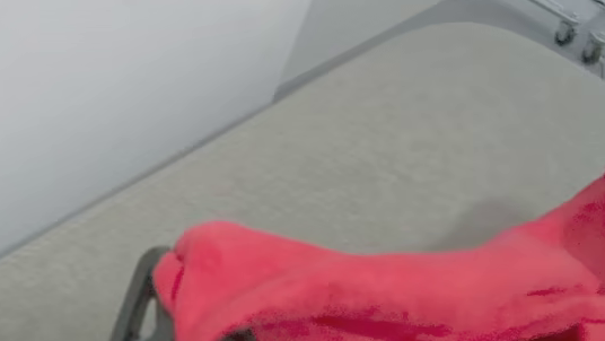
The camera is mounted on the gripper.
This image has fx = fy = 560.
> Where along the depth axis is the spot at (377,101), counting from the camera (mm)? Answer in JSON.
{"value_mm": 380}
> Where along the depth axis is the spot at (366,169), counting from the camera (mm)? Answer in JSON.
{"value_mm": 331}
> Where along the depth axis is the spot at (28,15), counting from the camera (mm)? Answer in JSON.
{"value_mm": 267}
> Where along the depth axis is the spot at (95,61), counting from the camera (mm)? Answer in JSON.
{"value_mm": 328}
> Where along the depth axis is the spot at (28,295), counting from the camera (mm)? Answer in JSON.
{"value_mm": 222}
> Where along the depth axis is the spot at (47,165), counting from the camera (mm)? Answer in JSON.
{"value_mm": 349}
